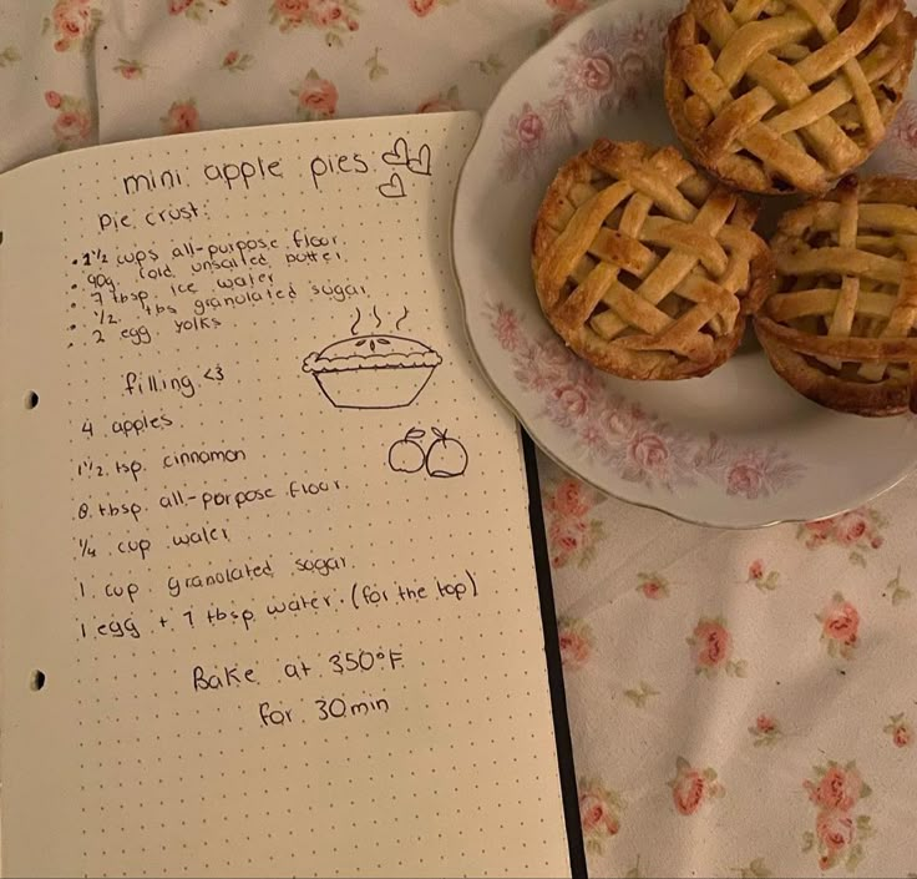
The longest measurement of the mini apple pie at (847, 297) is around 6.3 centimeters.
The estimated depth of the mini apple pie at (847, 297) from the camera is 40.8 centimeters.
